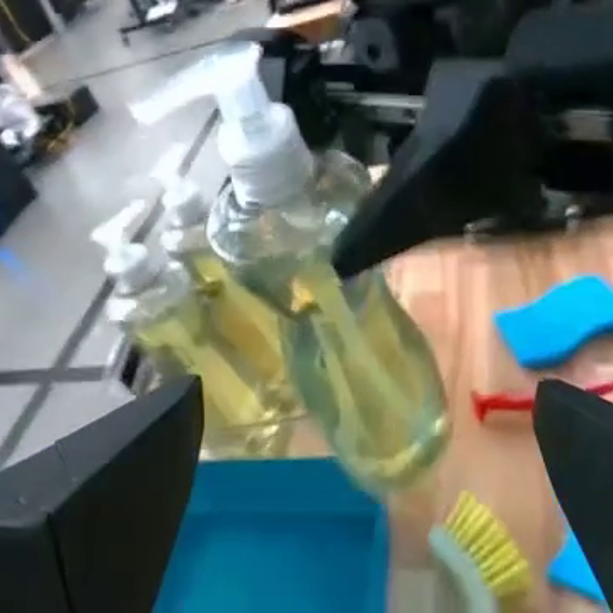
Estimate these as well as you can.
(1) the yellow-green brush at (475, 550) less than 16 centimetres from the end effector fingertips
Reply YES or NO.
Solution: NO.
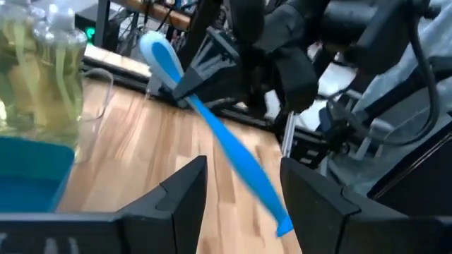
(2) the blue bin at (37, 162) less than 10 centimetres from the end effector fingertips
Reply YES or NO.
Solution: NO.
